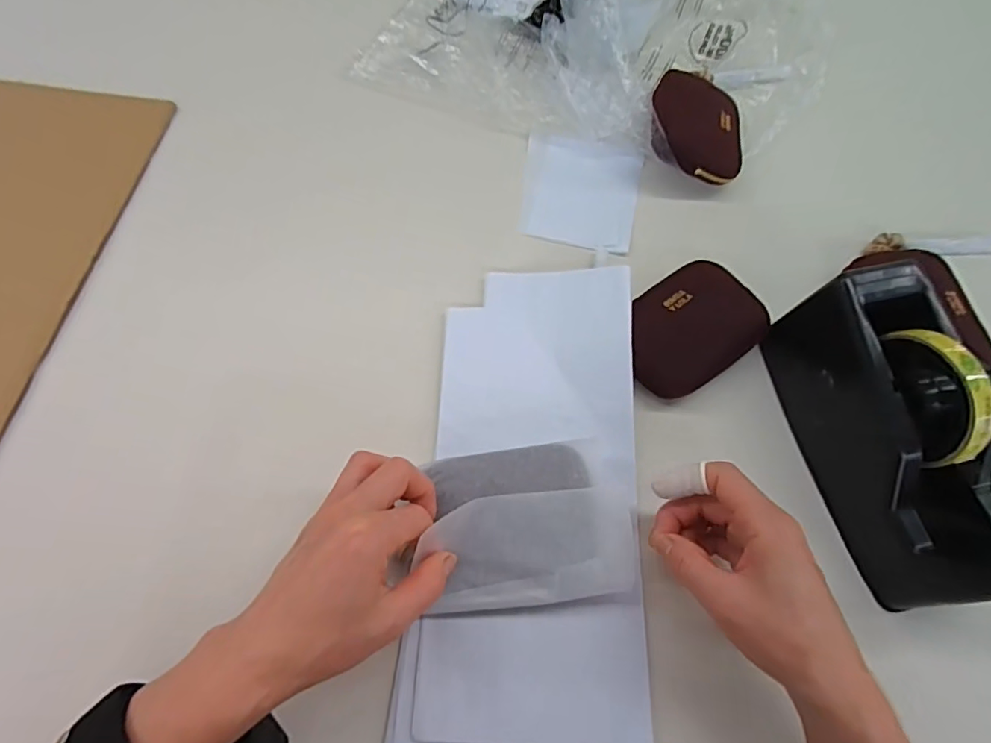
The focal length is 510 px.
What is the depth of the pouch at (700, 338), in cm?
39.0
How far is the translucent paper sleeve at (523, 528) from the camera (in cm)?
32.0
